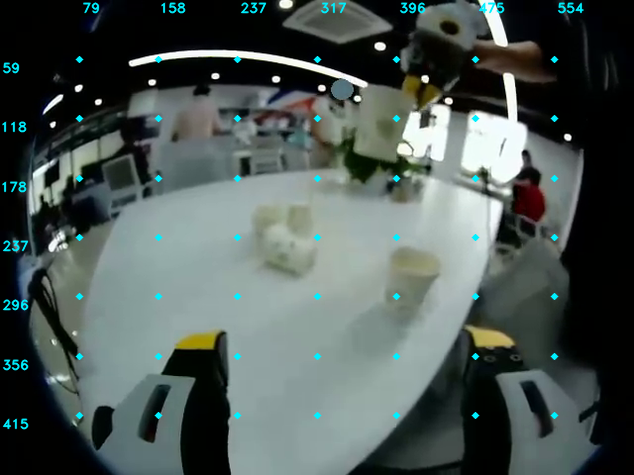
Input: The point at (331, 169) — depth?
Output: 1.523 m.
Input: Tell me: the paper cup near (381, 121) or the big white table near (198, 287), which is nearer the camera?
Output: The paper cup.
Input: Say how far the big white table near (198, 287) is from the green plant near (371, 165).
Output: 0.772 m.
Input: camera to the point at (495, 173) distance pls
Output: 2.942 m.
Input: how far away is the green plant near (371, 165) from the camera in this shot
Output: 0.837 m.
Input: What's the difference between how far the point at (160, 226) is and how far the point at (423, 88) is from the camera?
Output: 0.294 m.
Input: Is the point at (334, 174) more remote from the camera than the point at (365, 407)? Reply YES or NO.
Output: YES.
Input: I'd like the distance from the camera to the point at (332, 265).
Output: 0.407 m.
